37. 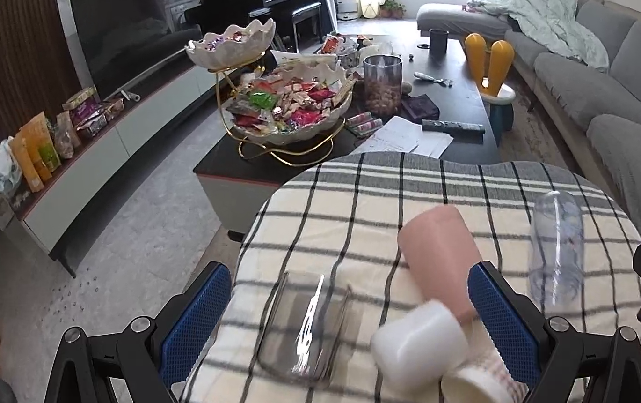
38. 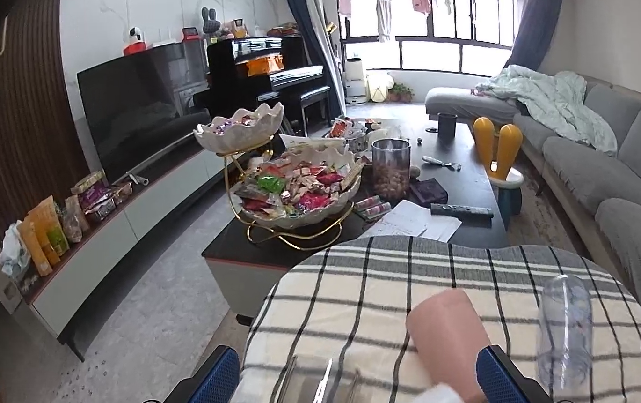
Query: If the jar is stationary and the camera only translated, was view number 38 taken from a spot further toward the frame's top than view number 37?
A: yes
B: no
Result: A: yes
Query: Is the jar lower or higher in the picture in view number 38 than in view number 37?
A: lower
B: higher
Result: A: lower
